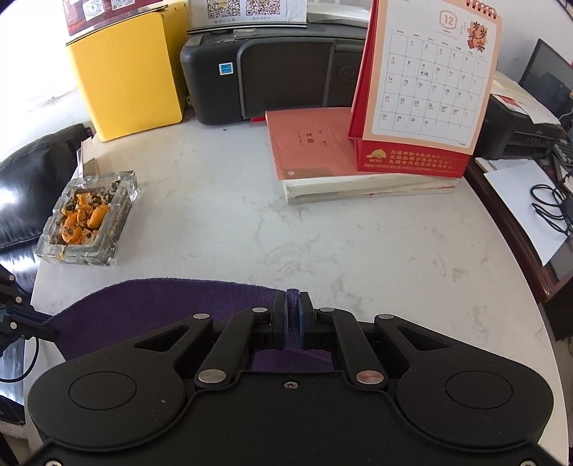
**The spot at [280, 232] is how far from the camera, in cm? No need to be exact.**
approx. 31cm

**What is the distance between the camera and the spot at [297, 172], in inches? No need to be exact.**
approx. 13in

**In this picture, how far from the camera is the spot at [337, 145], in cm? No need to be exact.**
approx. 36cm

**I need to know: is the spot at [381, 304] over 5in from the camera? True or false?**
true

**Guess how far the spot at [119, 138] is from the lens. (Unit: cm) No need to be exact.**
approx. 44cm

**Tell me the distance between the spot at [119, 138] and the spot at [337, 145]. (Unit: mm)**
approx. 426mm

